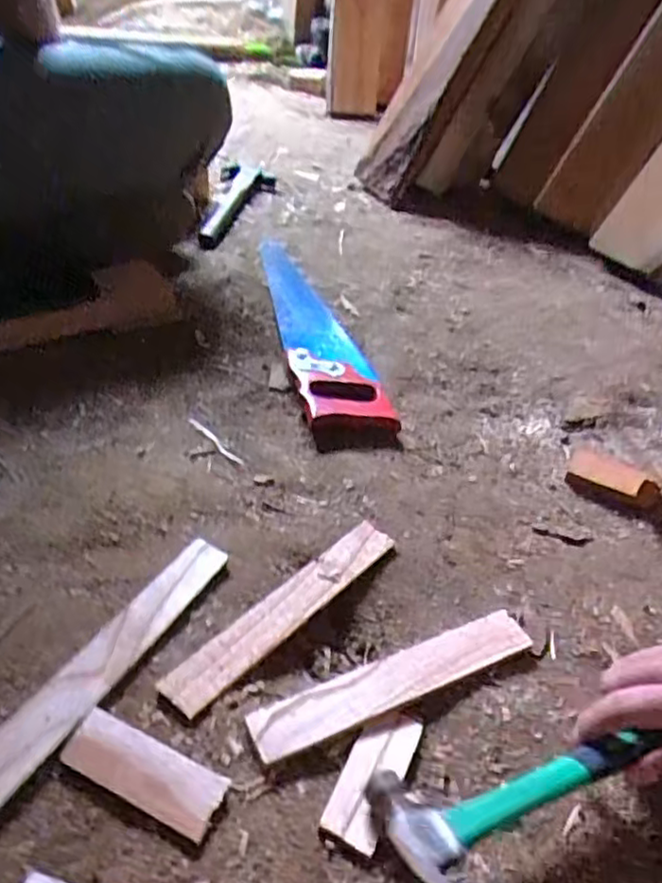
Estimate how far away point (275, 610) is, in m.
0.51
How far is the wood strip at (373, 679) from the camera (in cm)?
48.2
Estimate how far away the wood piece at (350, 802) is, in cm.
43.1
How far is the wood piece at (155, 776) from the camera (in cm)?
41.8
